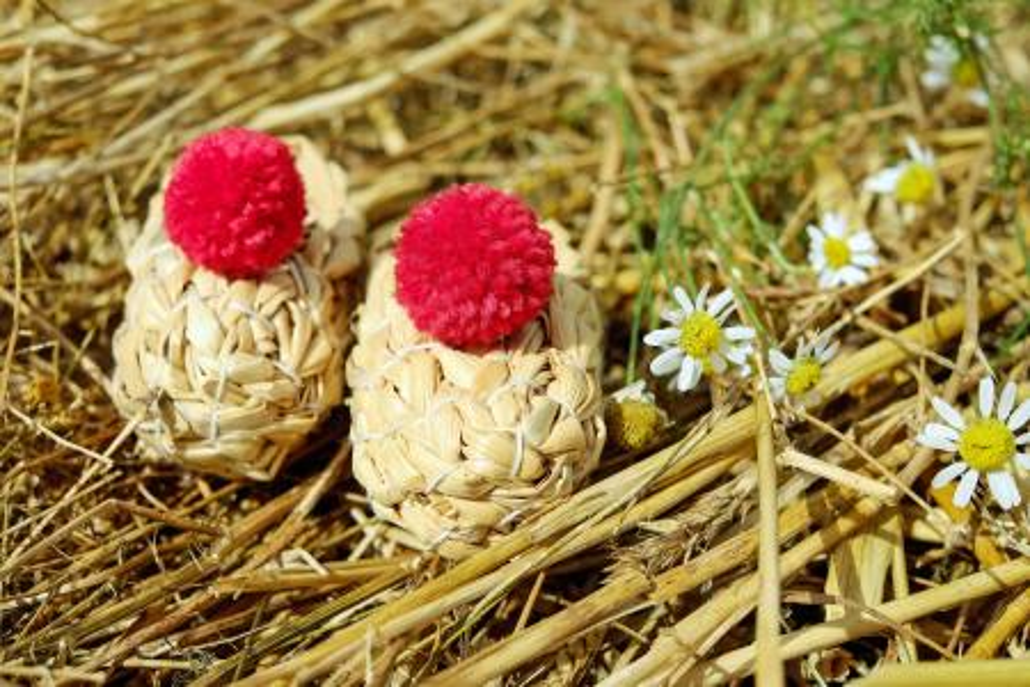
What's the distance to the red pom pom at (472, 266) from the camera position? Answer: It's roughly 15.4 in from the lens.
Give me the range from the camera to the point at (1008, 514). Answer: That's 16.0 in.
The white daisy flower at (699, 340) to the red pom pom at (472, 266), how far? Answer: Looks like 2.4 in.
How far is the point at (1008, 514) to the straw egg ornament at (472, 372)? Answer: Roughly 5.1 in.
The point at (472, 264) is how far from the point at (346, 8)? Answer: Around 7.4 in.
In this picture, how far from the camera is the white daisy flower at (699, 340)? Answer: About 16.3 in from the camera.
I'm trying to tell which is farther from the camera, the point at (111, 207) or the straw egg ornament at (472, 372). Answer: The point at (111, 207) is further.
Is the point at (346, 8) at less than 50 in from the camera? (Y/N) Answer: Y.
